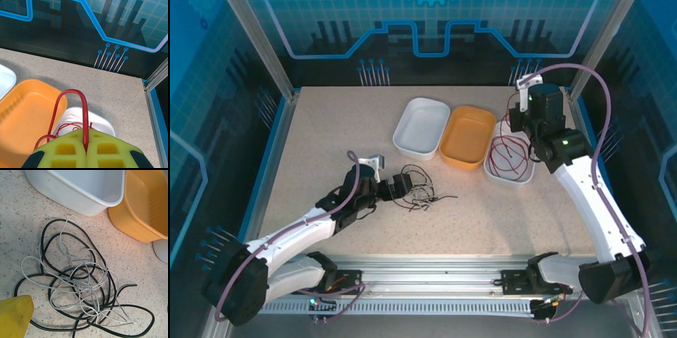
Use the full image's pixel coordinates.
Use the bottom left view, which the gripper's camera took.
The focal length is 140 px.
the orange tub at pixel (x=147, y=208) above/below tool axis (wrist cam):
0.010 meters up
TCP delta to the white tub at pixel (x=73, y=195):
0.040 meters to the left, 0.059 meters up, 0.145 meters forward
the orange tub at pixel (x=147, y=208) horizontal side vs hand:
right
